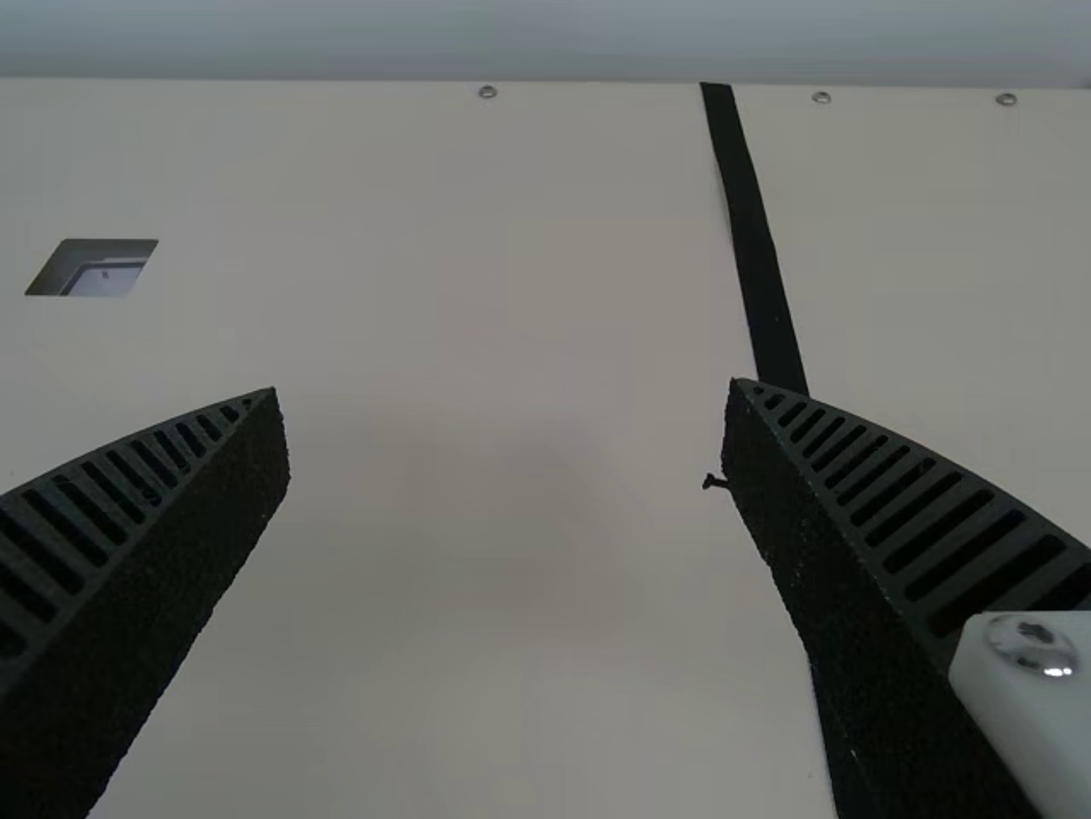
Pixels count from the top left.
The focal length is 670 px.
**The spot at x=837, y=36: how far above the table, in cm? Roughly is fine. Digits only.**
2

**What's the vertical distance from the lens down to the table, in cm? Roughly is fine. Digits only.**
27

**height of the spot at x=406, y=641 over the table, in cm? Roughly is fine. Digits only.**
0

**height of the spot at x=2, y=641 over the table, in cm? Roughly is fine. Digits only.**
20

